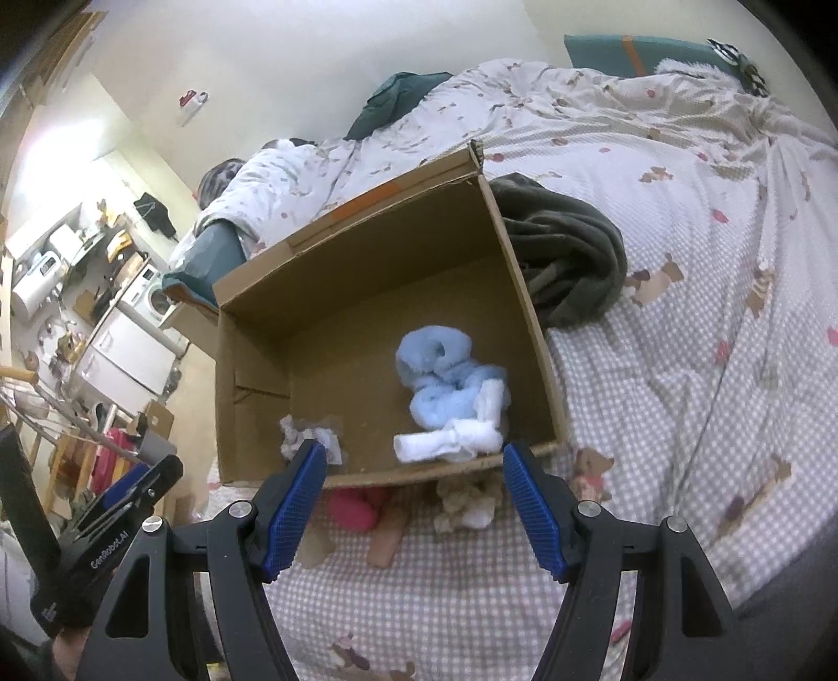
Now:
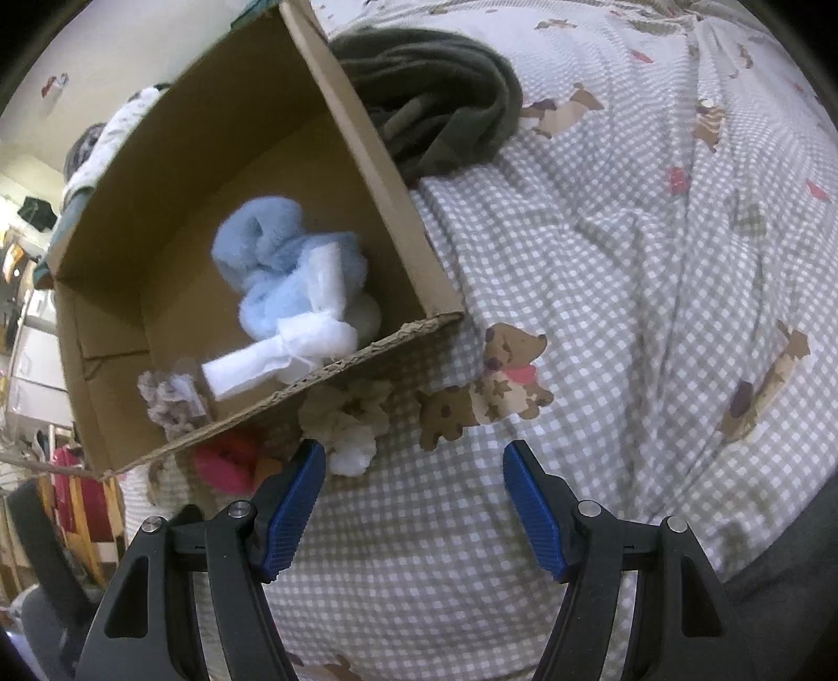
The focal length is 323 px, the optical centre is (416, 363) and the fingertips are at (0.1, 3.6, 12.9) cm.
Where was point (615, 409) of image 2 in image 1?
[648, 508]
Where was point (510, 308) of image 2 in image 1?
[595, 437]
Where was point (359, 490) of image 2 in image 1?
[470, 542]
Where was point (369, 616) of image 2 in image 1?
[453, 629]
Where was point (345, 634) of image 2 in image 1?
[427, 643]
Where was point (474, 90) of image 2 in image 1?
[595, 264]
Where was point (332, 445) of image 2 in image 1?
[464, 506]
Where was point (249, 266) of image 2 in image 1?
[424, 372]
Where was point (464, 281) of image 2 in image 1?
[569, 415]
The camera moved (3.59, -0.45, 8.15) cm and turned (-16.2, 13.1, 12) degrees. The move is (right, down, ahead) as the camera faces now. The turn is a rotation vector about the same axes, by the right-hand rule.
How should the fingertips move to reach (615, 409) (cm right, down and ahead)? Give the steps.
Match in image 1: (648, 508)
Lens distortion: too large to triangulate
Depth by eye ≈ 11.1 cm
Right of the camera ≈ 8.0 cm
Down from the camera ≈ 1.9 cm
Offset = (right, down, depth) - fingertips = (8.0, 1.9, 11.1) - (0.1, 3.6, 12.9) = (7.9, -1.7, -1.8) cm
Between the fingers? no
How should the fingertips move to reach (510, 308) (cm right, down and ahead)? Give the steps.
Match in image 1: (595, 437)
Lens distortion: too large to triangulate
Depth by eye ≈ 15.2 cm
Right of the camera ≈ 4.6 cm
Down from the camera ≈ -2.7 cm
Offset = (right, down, depth) - fingertips = (4.6, -2.7, 15.2) - (0.1, 3.6, 12.9) = (4.5, -6.3, 2.3) cm
Between the fingers? no
